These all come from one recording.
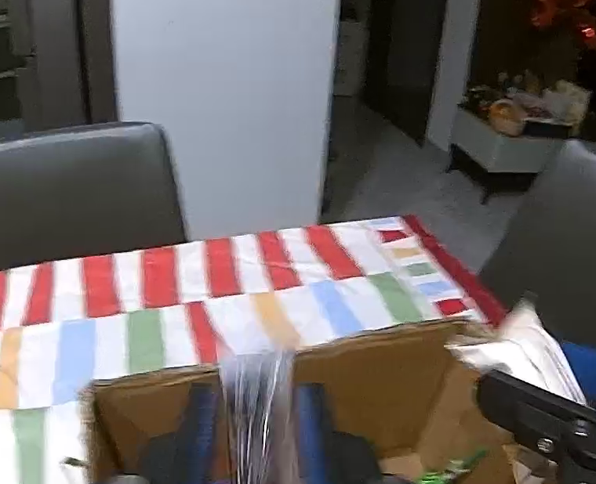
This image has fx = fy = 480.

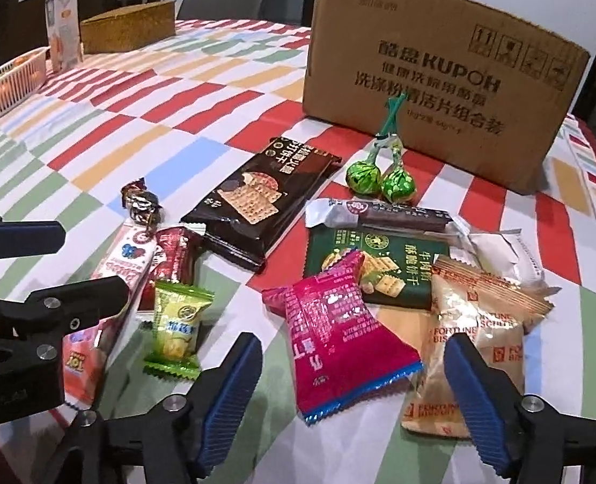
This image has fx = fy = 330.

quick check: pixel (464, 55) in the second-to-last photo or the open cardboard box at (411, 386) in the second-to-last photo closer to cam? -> open cardboard box at (411, 386) in the second-to-last photo
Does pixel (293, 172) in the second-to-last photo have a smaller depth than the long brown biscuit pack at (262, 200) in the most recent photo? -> No.
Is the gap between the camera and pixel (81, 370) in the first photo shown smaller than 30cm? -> No.
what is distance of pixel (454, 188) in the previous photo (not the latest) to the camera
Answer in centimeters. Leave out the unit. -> 243.3
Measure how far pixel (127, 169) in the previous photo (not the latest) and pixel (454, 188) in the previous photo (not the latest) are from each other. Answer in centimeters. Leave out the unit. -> 209.7
